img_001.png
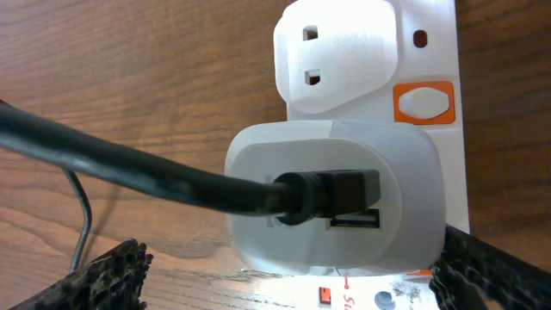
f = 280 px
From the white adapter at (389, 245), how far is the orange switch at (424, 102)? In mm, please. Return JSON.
{"estimate_mm": 56}
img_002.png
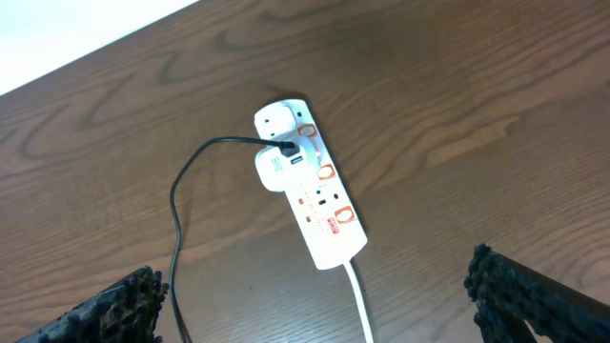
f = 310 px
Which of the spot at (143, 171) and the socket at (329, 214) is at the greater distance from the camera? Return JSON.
{"estimate": "spot at (143, 171)"}
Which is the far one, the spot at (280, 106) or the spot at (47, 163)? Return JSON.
{"estimate": "spot at (47, 163)"}
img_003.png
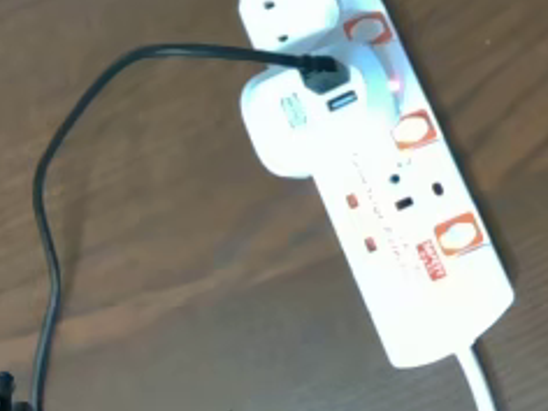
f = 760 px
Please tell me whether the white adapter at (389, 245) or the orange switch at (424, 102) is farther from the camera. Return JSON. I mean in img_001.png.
{"estimate": "orange switch"}
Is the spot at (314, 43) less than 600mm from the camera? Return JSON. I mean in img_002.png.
{"estimate": true}
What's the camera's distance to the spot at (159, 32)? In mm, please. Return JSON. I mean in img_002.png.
{"estimate_mm": 454}
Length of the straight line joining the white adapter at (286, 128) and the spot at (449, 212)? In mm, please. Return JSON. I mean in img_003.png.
{"estimate_mm": 87}
